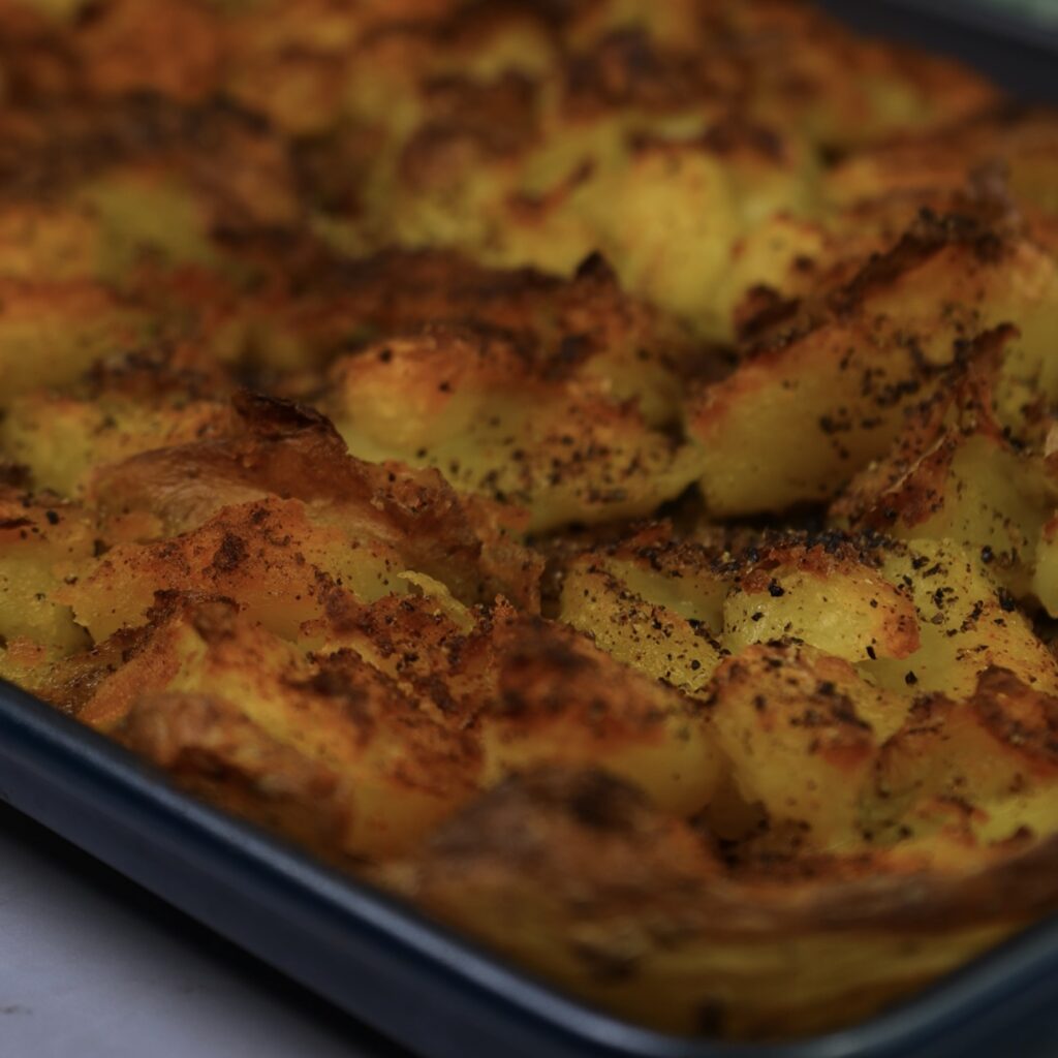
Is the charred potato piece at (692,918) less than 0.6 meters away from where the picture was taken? Yes.
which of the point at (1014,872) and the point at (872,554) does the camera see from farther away point at (872,554)
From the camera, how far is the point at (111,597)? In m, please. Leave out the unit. 0.431
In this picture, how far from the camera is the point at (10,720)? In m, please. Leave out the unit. 0.385
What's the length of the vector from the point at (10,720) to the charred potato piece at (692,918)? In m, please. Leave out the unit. 0.099
